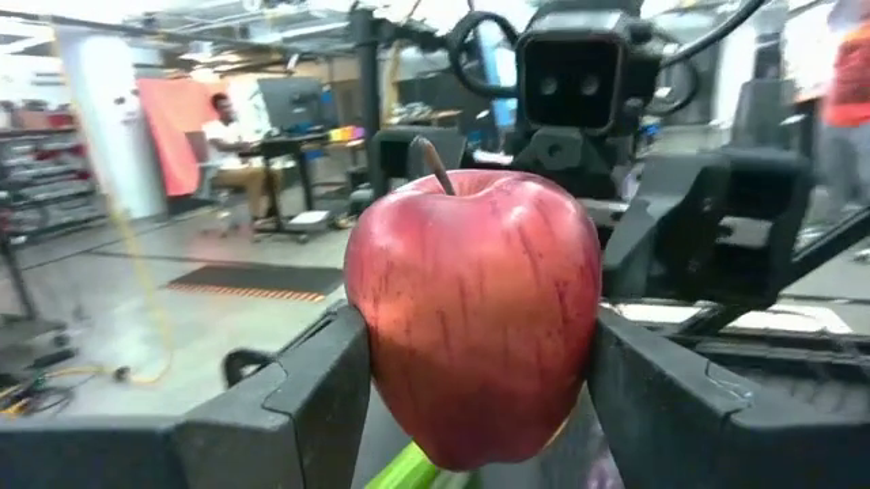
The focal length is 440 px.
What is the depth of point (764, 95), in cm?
365.1
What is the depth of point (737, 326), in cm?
56.7
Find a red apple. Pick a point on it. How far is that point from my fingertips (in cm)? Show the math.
Where the fingertips would meet: at (479, 325), depth ≈ 11.0 cm
Red apple: at (472, 264), depth ≈ 8.6 cm
Ahead = object depth − fingertip depth = 8.6 − 11.0 = -2.4 cm
Right of the fingertips ≈ -0.4 cm
Down from the fingertips ≈ -1.6 cm
Total distance = √(ahead² + right² + down²) = √((-2.4)² + (-0.4)² + (-1.6)²) = 2.9 cm
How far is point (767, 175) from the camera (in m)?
0.16
